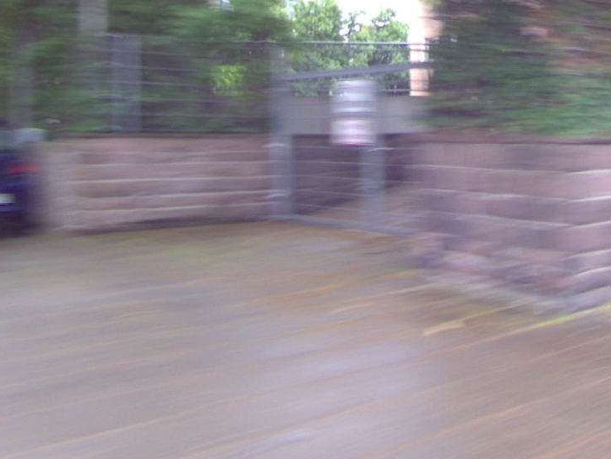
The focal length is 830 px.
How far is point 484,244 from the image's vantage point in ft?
23.7

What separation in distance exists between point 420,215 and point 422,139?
2.28ft

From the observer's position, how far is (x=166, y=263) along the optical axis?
8898 millimetres

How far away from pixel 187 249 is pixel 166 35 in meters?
3.61

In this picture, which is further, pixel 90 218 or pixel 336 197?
pixel 336 197

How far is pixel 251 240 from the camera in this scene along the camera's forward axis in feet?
33.6

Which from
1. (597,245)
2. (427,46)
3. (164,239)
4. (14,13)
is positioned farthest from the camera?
(14,13)

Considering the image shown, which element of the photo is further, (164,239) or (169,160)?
(169,160)

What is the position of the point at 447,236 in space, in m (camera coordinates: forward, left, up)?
(7.60, -1.30, -0.06)

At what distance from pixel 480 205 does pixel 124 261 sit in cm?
394

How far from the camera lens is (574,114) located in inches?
253

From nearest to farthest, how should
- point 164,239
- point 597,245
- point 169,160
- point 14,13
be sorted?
point 597,245, point 164,239, point 169,160, point 14,13

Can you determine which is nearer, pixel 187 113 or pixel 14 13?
pixel 187 113

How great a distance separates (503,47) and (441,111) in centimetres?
96

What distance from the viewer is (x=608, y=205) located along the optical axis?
6681mm

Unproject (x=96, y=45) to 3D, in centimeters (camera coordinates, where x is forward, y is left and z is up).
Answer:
(1156, 286, 243)

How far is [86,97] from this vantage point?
11.3 meters

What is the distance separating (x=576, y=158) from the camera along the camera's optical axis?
6.35 metres

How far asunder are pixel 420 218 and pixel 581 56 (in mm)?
2136

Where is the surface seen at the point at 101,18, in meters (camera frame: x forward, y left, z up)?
(11.59, 2.80, 2.80)

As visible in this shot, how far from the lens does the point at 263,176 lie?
12251 mm

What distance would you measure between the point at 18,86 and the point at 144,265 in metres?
5.93

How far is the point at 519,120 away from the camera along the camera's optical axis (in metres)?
6.76
